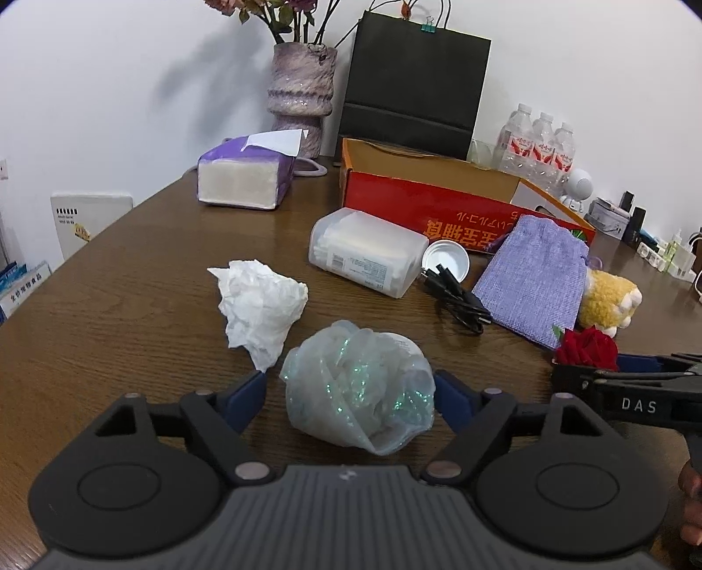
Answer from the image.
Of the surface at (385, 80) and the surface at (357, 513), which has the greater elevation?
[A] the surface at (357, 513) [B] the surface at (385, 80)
B
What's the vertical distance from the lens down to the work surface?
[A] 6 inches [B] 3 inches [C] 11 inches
A
